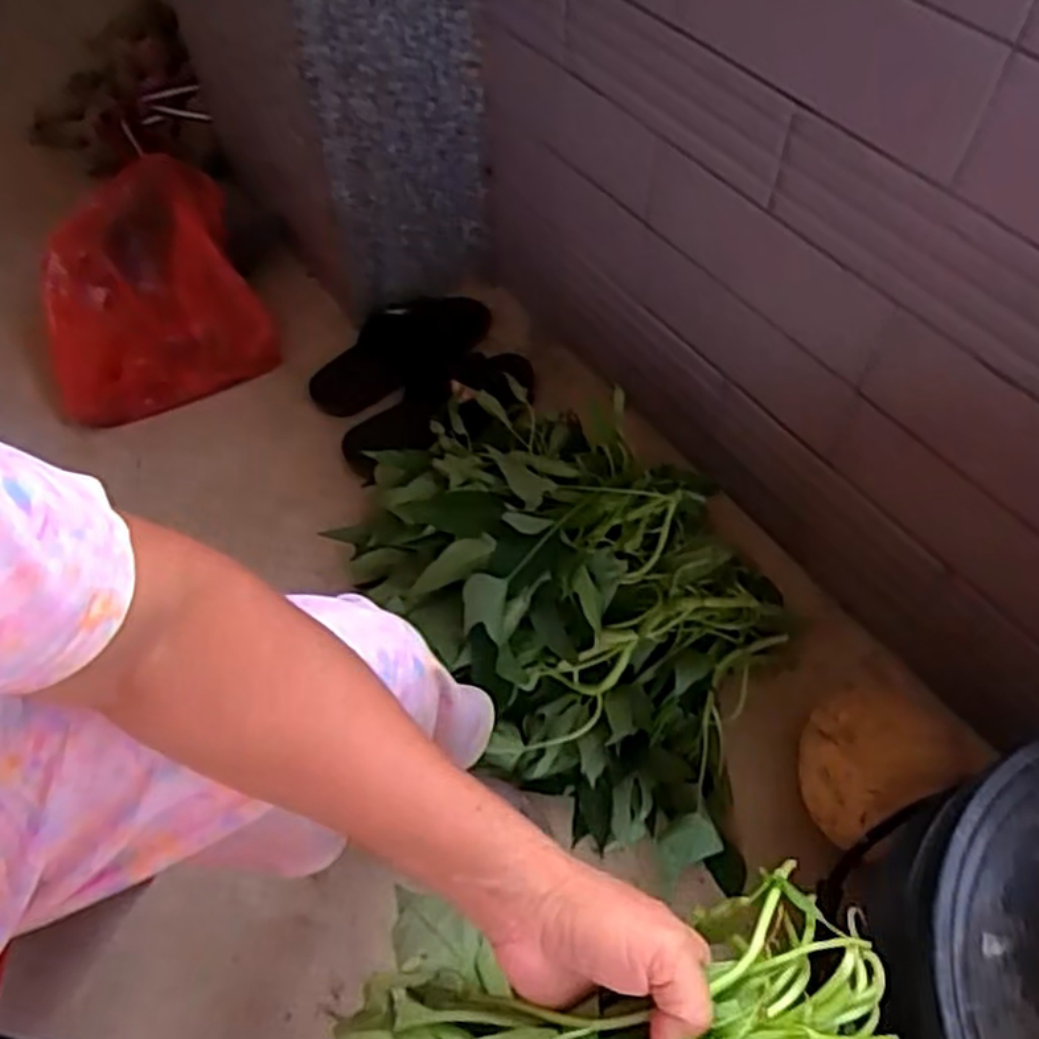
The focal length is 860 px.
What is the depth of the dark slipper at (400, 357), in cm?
116.0
